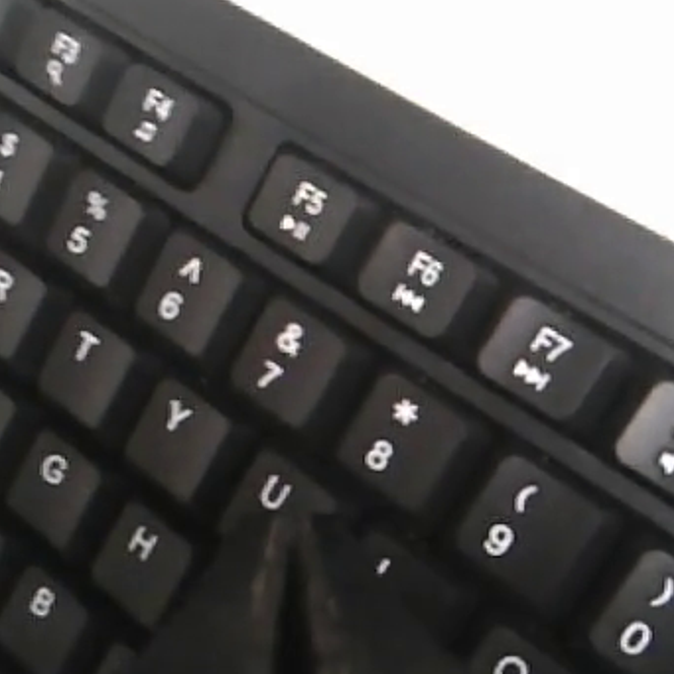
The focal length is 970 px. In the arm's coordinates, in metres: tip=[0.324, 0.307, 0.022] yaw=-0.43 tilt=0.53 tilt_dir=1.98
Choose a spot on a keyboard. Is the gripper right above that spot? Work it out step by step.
Keyboard: pixel (54, 274)
Going straight down, the gripper lands at: (332, 608)
Gap right in the picture ~ -0.049 m
Gap up in the picture ~ 0.048 m
Picture right, in the arm's axes = (cos(yaw), sin(yaw)) = (cos(-0.43), sin(-0.43)) = (0.909, -0.417)
Picture up, in the arm's axes = (-sin(yaw), cos(yaw)) = (0.417, 0.909)
Move = gap right * picture right + gap up * picture up = -0.049 * (0.909, -0.417) + 0.048 * (0.417, 0.909) = (-0.025, 0.064) m
New position = tip + move = (0.324, 0.307) + (-0.025, 0.064) = (0.299, 0.371) m
Length of the move = sqrt((-0.025)**2 + 0.064**2) = 0.069 m
Lined up (within 0.02 m)? 0.069 >= 0.02, so no
